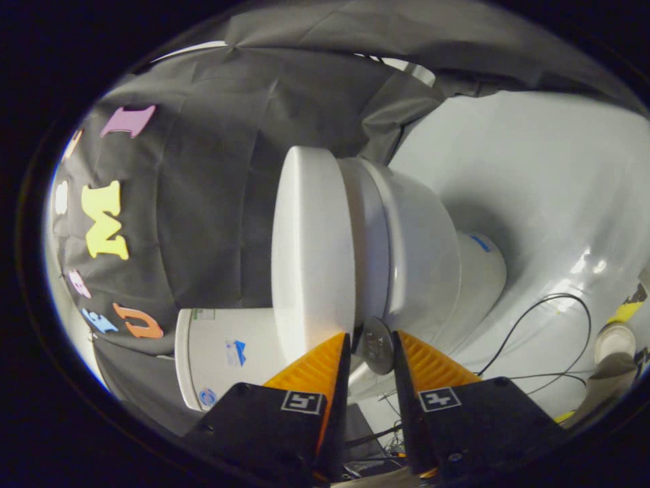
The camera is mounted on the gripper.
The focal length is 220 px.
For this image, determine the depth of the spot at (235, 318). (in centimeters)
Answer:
The depth is 52.2 centimeters.
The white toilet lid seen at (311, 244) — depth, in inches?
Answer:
Its depth is about 5.5 inches.
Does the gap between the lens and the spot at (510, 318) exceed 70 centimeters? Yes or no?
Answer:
no
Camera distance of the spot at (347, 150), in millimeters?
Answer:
857 millimeters, roughly.
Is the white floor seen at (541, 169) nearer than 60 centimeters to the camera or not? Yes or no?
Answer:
yes
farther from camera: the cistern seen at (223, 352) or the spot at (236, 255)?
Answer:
It would be the spot at (236, 255).
